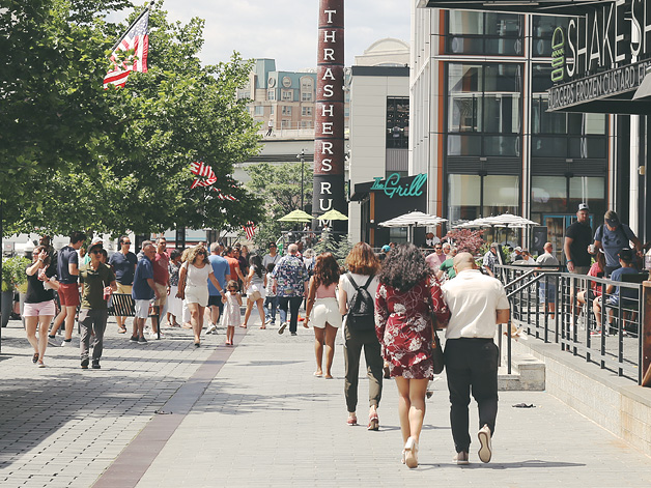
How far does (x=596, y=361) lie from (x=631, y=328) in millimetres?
631

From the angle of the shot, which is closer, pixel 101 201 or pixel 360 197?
pixel 101 201

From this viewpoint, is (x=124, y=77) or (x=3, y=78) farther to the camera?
(x=124, y=77)

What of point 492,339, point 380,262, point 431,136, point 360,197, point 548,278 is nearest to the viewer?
point 492,339

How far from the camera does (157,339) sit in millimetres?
25149

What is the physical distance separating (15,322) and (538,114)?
91.0ft

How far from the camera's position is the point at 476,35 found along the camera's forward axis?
168 ft

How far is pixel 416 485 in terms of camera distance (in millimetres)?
9147

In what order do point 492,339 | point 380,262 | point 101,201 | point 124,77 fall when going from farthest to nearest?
1. point 101,201
2. point 124,77
3. point 380,262
4. point 492,339

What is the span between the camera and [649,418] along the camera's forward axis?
1013 centimetres

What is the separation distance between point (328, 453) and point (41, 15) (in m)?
6.70

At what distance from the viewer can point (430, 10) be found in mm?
55074

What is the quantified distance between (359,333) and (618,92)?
21.8 feet

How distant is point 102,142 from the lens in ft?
51.8

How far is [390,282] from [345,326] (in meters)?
2.74

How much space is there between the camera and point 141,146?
59.4 feet

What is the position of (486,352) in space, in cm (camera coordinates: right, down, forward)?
(122, 82, 1006)

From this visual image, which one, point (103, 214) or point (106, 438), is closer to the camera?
point (106, 438)

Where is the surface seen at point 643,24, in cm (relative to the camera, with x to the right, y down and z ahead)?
(443, -307, 1822)

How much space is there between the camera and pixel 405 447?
9.93 metres

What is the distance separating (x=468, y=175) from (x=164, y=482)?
4346cm

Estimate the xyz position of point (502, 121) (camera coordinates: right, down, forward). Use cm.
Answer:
(693, -480, 5175)

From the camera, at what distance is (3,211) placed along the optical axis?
22.6m
